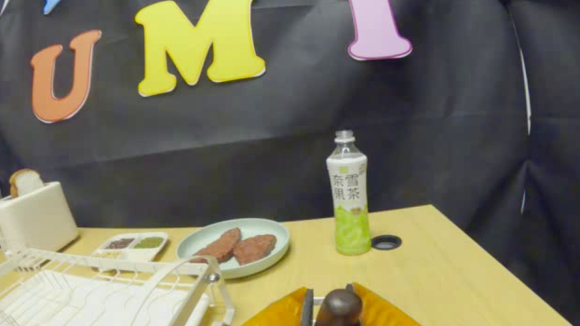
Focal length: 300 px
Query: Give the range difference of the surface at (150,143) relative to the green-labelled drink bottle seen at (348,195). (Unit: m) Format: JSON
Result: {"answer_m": 0.318}
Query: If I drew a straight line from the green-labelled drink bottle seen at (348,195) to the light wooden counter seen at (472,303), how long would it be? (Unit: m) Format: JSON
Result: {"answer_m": 0.243}
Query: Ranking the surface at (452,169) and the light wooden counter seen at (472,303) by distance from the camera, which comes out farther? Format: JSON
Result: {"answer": "surface at (452,169)"}
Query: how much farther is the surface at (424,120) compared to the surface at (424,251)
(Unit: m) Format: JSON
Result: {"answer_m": 0.279}
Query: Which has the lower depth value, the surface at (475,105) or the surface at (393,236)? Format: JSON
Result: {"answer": "surface at (393,236)"}
